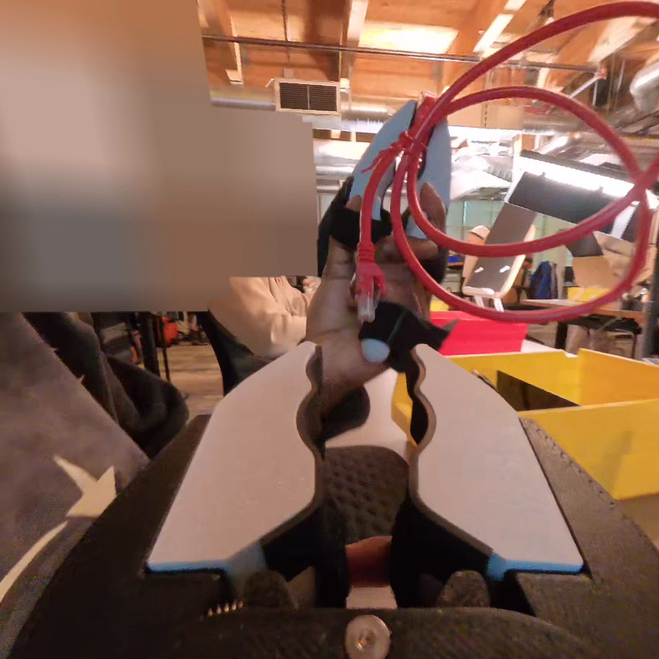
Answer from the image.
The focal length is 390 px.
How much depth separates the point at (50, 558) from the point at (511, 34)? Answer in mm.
4191 mm.

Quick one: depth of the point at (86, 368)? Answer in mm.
300 mm.

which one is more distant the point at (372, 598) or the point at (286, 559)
The point at (372, 598).

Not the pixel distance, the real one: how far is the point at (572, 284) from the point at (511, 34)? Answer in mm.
2729 mm.

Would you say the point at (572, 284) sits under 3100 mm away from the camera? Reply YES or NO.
NO.

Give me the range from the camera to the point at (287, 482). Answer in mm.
74 mm.

